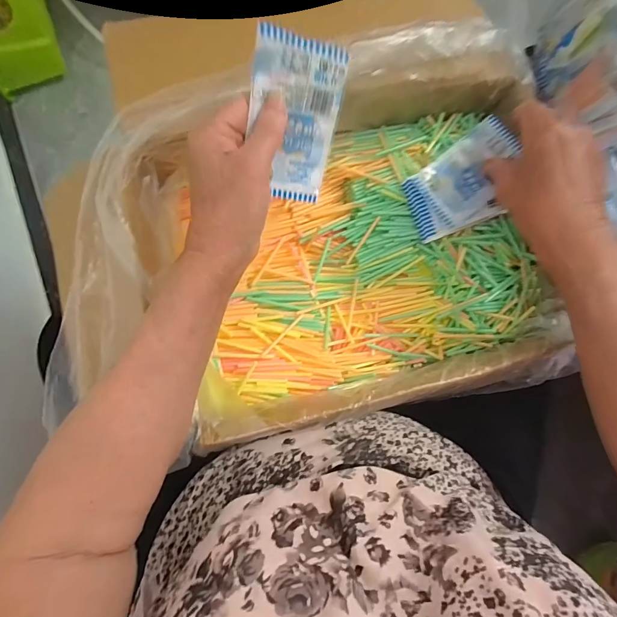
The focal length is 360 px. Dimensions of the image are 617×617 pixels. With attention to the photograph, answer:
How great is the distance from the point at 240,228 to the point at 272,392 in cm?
16.9

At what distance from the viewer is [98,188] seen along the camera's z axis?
278mm

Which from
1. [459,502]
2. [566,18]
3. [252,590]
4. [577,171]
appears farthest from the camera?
[566,18]

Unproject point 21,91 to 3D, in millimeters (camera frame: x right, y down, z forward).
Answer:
(-737, -558, 931)

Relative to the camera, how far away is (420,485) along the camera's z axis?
25.7 cm

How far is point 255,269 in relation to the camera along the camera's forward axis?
0.38 metres

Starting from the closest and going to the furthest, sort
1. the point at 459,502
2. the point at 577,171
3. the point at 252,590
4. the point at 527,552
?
1. the point at 252,590
2. the point at 527,552
3. the point at 459,502
4. the point at 577,171

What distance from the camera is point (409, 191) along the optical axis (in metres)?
0.38

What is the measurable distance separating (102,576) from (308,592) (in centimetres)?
12.4

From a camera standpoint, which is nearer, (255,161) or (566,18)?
(255,161)

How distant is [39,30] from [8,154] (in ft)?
1.00

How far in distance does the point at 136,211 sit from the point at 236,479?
0.22 meters

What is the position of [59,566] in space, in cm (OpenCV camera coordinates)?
(-13.3, 13.8, 19.3)

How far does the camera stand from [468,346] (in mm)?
374

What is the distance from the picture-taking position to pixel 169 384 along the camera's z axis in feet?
0.76

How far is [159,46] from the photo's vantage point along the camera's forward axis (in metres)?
0.33

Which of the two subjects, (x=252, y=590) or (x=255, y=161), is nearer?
(x=252, y=590)

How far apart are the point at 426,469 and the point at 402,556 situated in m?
0.09

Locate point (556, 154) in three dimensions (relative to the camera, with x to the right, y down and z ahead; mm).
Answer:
(192, -119, 280)

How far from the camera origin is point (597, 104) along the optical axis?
0.35 m

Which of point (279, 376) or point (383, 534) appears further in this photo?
point (279, 376)

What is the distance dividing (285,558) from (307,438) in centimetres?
10.4

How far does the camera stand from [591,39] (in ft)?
1.08
